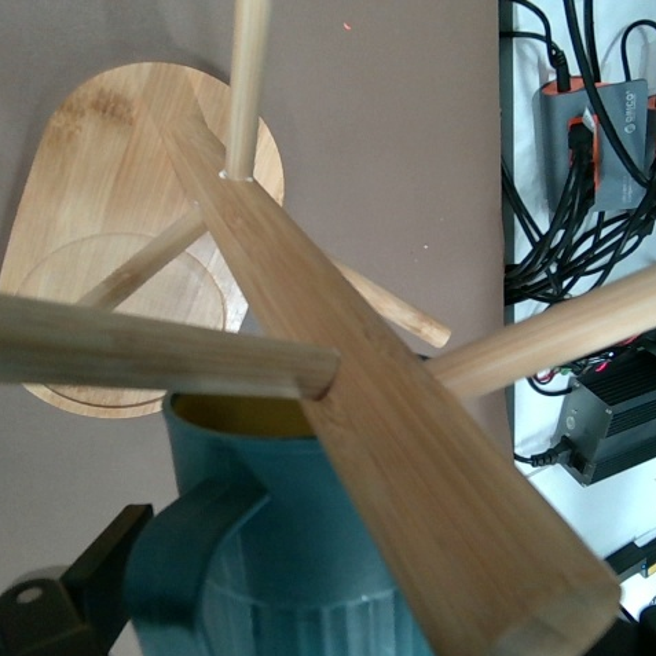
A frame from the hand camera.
how far till the fingertips are even with the cutting board at pixel column 103, row 191 Approx. 12.4 cm.
How much should the claw move across and up or down to aim at the cutting board at pixel column 103, row 191? About 11.6 cm left and 12.7 cm up.
